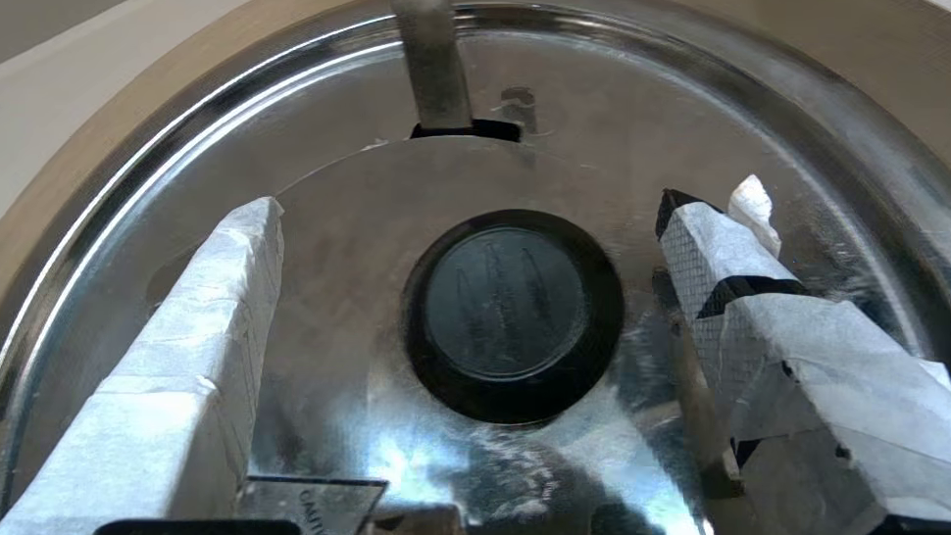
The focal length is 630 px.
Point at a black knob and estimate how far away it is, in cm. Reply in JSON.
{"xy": [514, 312], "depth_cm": 12.2}
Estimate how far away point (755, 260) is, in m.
0.100
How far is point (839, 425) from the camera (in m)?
0.071
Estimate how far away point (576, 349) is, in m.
0.115
